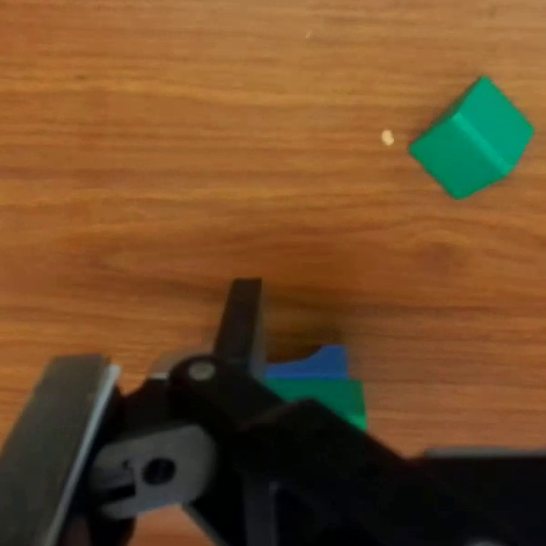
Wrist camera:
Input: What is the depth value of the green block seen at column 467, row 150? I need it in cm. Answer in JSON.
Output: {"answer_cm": 23.8}
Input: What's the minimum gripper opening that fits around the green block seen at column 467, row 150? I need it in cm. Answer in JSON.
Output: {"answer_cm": 3.9}
